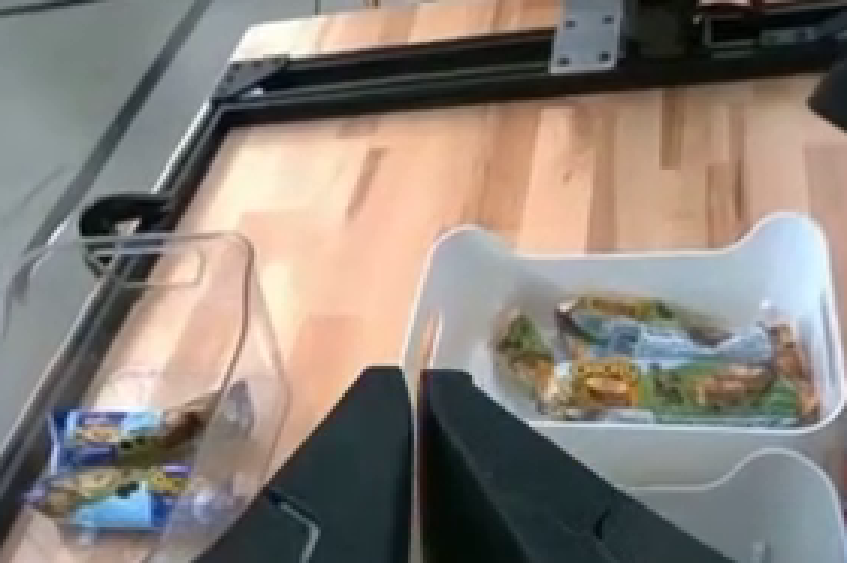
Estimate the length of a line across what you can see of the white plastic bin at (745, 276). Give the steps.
Actual size: about 20.7 cm
Edge pixels: (406, 354), (839, 347)
Size in the image = sqrt((839 - 406)^2 + (354 - 347)^2) = 433 px
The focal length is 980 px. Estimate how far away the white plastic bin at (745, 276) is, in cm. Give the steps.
Distance from the camera = focal length * actual size / size in the image = 980 * 20.7 / 433 = 46.8 cm
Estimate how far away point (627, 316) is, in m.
0.525
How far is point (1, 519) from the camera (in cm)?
57.7
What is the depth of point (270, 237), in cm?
72.0
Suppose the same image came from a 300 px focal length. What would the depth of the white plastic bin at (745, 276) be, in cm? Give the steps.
Distance from the camera = focal length * actual size / size in the image = 300 * 20.7 / 433 = 14.3 cm
